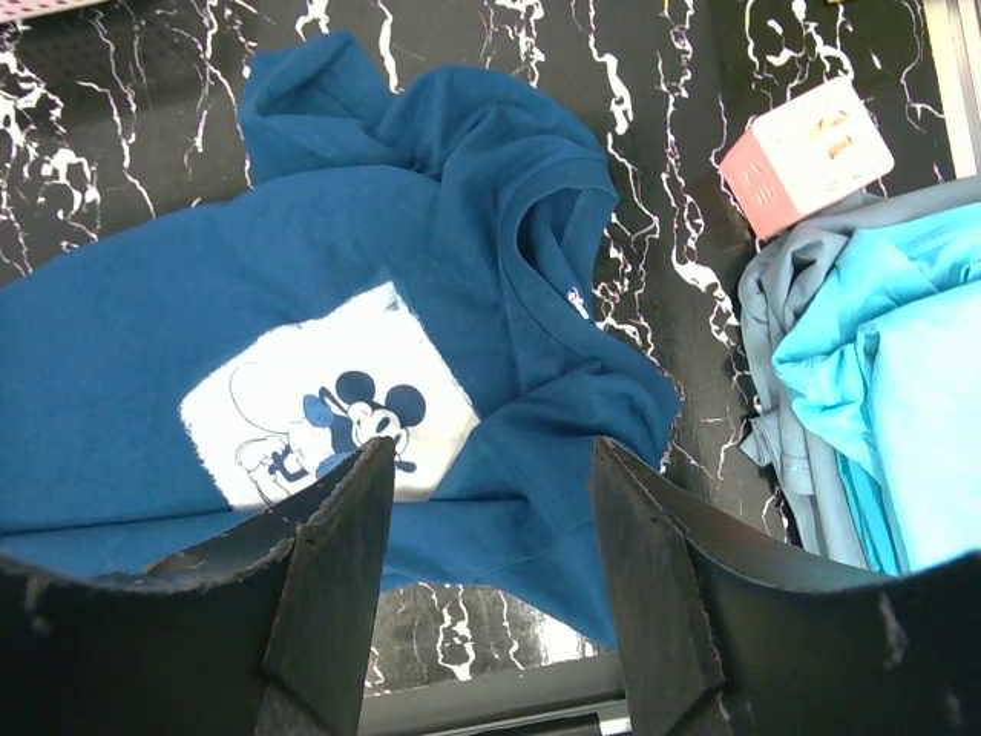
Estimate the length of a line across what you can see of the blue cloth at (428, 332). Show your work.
Real span ≈ 40.9 cm
Opposite edges: (24, 279), (647, 361)
Apparent span = √((647 - 24)² + (361 - 279)²) = 628 px
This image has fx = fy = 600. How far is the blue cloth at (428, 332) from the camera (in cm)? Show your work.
Distance from the camera = focal length × real span / apparent span = 600 × 40.9 / 628 = 39.1 cm
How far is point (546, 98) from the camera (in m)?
0.371
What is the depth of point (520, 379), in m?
0.378
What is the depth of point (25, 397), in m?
0.392
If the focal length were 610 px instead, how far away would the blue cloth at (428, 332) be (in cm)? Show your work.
Distance from the camera = focal length × real span / apparent span = 610 × 40.9 / 628 = 39.7 cm
